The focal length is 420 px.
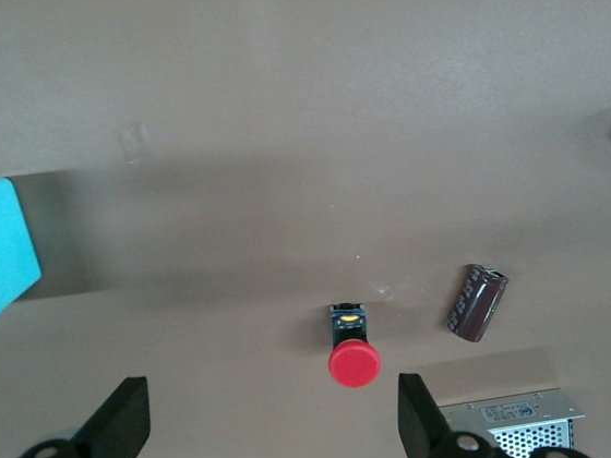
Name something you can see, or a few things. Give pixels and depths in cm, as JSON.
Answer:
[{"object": "red button", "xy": [355, 363], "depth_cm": 31.3}]

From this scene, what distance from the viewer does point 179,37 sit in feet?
1.070

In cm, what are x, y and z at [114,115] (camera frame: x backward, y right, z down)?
(-34.1, -15.6, -9.3)

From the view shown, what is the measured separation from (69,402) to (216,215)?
0.802 ft

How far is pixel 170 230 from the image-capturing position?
366 mm

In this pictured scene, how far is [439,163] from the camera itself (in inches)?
13.75

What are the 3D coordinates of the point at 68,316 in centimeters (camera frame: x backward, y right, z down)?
(-38.7, -22.0, 8.1)

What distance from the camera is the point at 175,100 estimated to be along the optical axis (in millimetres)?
338

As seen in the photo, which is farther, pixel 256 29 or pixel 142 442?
pixel 256 29

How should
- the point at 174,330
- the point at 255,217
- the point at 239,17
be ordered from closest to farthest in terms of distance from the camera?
the point at 239,17 → the point at 255,217 → the point at 174,330

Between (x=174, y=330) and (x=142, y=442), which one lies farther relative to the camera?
(x=174, y=330)

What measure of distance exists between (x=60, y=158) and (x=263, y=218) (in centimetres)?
17.8

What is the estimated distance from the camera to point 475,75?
33.1 centimetres

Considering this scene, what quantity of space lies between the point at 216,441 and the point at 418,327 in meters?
0.229

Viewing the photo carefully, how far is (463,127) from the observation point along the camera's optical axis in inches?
13.44

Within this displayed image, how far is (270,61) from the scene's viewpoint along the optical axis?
1.083 feet

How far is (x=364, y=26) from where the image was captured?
0.323 meters

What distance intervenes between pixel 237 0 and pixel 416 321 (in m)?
0.308
